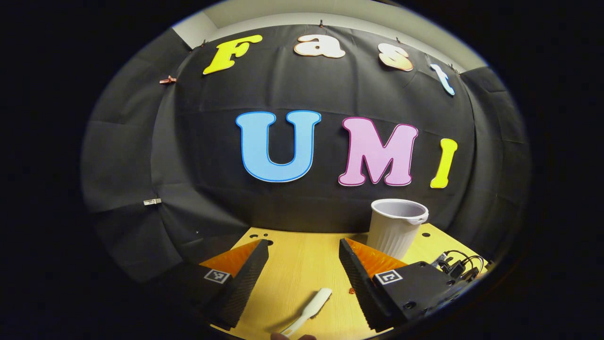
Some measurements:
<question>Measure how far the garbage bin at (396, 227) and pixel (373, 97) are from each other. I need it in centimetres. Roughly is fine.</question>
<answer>54</answer>
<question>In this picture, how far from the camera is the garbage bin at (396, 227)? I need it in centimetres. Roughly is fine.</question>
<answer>38</answer>
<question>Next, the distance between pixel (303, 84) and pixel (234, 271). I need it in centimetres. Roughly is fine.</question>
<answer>60</answer>
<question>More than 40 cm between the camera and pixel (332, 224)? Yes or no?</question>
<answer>yes</answer>
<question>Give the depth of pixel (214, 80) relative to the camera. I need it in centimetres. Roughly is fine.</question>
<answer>46</answer>
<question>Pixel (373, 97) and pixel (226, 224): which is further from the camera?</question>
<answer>pixel (226, 224)</answer>
